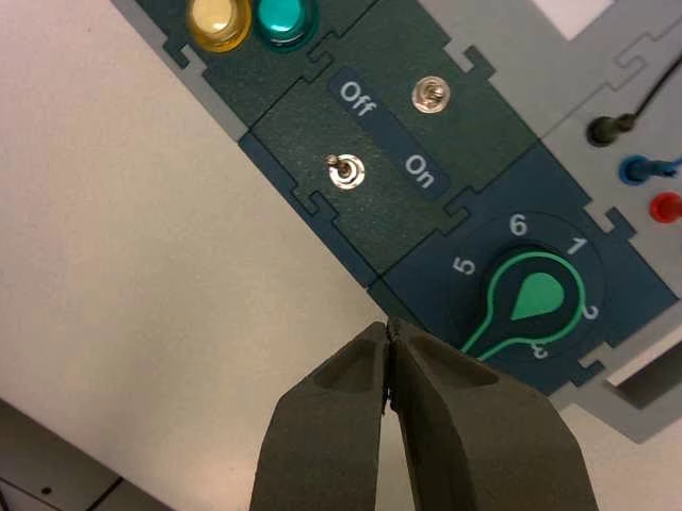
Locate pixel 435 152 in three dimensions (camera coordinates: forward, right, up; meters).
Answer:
(0.213, 0.045, 0.049)

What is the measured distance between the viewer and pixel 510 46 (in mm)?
202

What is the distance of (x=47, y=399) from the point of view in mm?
379

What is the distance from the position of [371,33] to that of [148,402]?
0.315 metres

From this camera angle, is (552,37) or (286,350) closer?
(552,37)

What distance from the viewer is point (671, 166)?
171 mm

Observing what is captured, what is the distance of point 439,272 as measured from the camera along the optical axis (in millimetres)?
220

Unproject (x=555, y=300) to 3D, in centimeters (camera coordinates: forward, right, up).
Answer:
(19.2, 9.3, -2.0)

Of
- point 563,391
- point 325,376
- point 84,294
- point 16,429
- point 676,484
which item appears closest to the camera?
point 325,376

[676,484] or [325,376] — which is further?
[676,484]

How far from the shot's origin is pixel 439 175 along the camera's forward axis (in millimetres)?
214

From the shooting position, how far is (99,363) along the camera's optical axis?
1.198ft

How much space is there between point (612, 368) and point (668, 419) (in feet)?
0.117

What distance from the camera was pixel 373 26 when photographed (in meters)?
0.212

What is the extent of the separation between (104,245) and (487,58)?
29.8 cm

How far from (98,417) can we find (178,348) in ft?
0.321

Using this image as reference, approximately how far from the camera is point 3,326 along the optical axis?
0.376 m

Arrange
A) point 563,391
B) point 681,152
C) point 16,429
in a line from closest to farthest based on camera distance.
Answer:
point 681,152 → point 563,391 → point 16,429

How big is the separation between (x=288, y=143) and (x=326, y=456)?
0.180 m

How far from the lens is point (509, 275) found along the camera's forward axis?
0.194 m

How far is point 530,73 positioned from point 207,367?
292 mm

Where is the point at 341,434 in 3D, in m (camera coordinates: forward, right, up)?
(0.073, 0.000, -0.029)

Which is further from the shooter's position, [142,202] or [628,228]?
[142,202]
